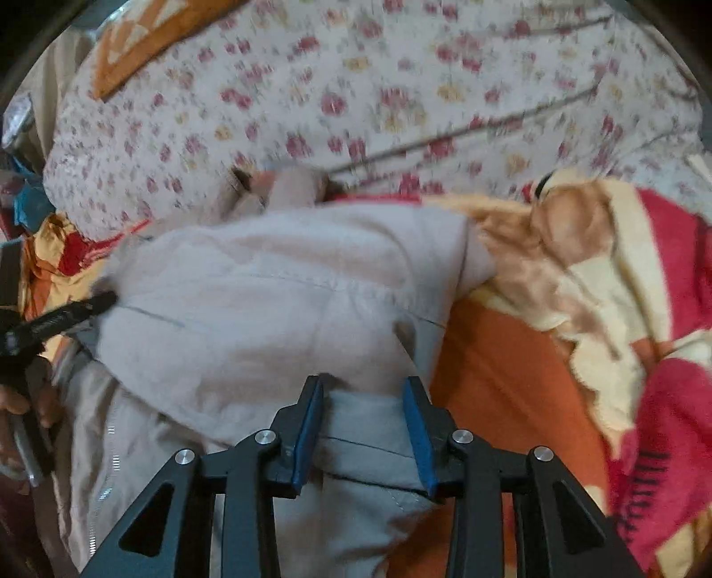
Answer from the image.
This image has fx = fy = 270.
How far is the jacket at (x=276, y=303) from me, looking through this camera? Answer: 0.130 m
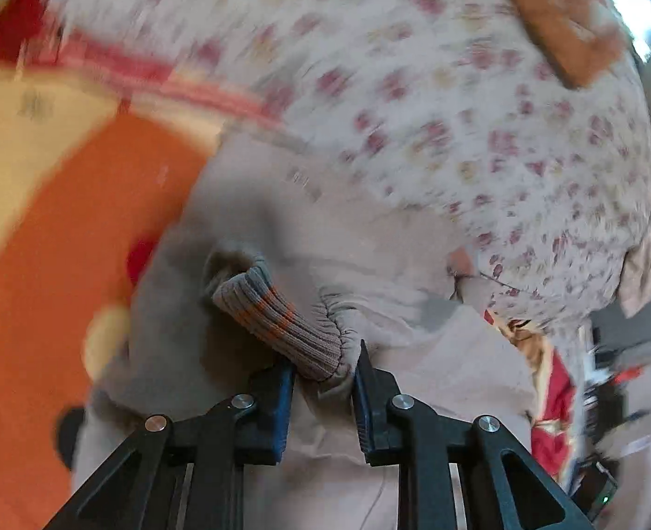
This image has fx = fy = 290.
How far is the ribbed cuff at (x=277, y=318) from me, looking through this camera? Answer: 0.100 m
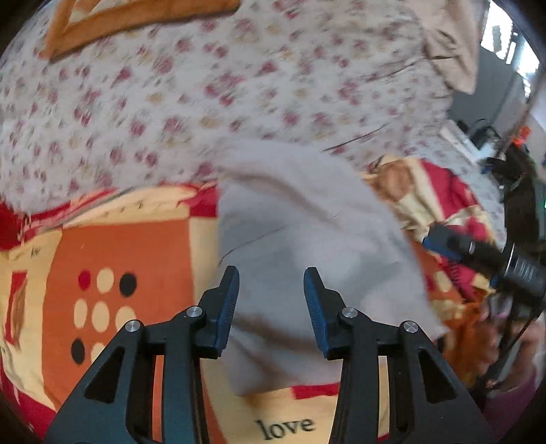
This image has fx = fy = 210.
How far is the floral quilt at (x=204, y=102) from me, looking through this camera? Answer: 0.285 m
